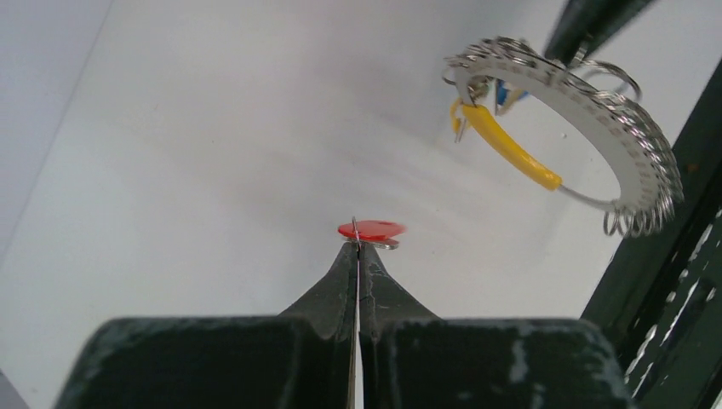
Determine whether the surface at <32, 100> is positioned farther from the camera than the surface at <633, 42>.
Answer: Yep.
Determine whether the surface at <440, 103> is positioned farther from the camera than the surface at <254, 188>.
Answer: Nope.
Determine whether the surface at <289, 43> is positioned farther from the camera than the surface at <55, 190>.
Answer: Nope.
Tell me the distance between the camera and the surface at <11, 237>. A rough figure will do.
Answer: Around 55cm.
